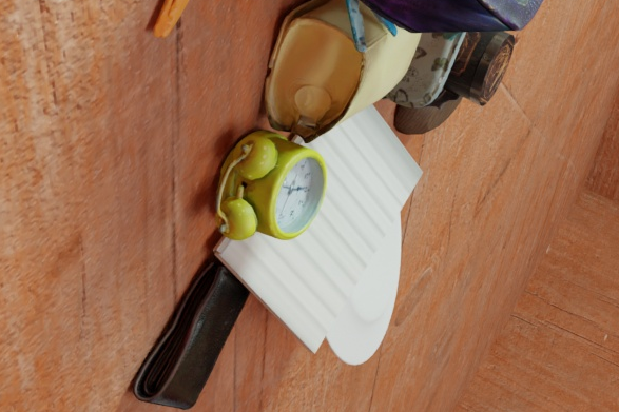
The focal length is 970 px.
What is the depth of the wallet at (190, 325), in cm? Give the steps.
Edges: (231, 272), (152, 403)
Real span ≈ 12.9 cm
Apparent span = √((231 − 152)² + (403 − 272)²) = 153 px
Depth = focal length × real span / apparent span = 970 × 12.9 / 153 = 81.8 cm
